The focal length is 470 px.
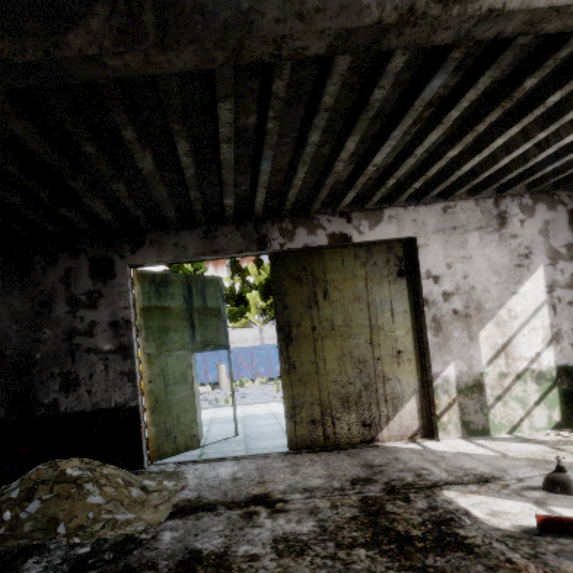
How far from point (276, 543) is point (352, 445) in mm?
4503

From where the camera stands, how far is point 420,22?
3147 mm

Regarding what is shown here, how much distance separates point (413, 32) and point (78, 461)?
650 centimetres

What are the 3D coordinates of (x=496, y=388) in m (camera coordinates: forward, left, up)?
(9.19, -3.89, -1.97)

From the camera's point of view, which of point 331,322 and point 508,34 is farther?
point 331,322

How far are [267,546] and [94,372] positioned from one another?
519 cm

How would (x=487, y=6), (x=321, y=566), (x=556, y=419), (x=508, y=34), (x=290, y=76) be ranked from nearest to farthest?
1. (x=487, y=6)
2. (x=508, y=34)
3. (x=321, y=566)
4. (x=290, y=76)
5. (x=556, y=419)

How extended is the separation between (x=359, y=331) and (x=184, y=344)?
366 centimetres

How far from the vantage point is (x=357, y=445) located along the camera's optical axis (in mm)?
8959

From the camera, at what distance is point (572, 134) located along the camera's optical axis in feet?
23.2

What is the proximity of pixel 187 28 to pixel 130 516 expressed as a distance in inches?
216

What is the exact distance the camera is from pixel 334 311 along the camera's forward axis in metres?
9.34

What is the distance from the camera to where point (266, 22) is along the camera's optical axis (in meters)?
2.99

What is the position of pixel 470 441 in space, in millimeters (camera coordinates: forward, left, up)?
(8772, -3316, -2866)

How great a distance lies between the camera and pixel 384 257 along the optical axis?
9.60 m

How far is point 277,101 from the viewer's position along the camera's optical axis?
16.1 ft

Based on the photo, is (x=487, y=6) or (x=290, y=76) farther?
(x=290, y=76)

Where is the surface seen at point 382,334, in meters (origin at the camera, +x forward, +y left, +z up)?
(9.38, -1.84, -0.99)

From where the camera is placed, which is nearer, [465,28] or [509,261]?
[465,28]

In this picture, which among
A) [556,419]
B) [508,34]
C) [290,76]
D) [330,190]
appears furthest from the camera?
[556,419]

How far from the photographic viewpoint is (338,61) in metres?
4.43

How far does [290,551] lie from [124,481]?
10.5ft

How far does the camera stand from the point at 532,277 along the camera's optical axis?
9560mm
